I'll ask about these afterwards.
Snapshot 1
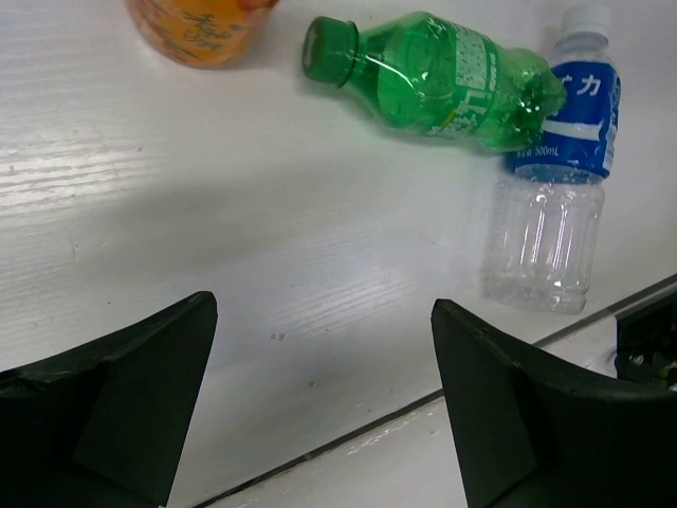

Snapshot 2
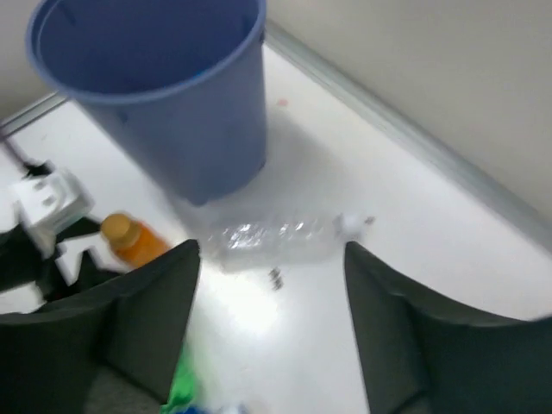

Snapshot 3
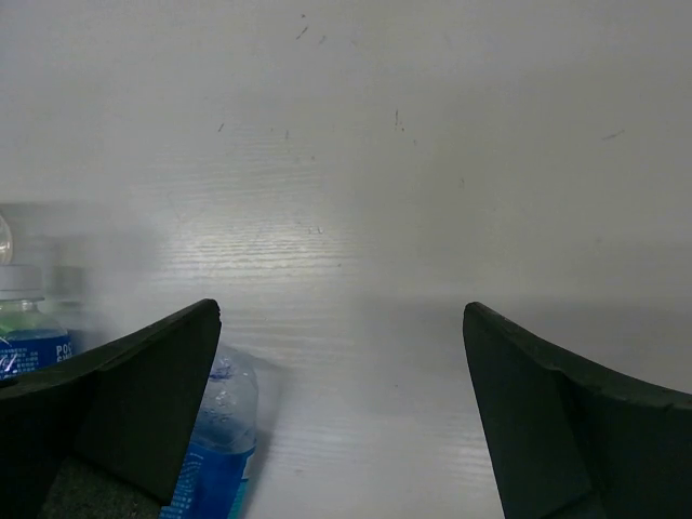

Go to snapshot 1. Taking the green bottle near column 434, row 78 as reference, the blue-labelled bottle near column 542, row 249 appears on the right side in the photo.
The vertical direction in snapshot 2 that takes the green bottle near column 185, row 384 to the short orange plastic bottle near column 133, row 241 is up.
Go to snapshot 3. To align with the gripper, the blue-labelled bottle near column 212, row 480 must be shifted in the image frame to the right.
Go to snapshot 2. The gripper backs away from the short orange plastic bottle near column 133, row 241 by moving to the right.
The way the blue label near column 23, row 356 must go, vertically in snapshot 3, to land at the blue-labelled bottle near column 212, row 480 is down.
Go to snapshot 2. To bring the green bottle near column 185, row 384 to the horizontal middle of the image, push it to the right.
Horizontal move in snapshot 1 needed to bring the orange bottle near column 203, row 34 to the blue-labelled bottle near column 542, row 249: right.
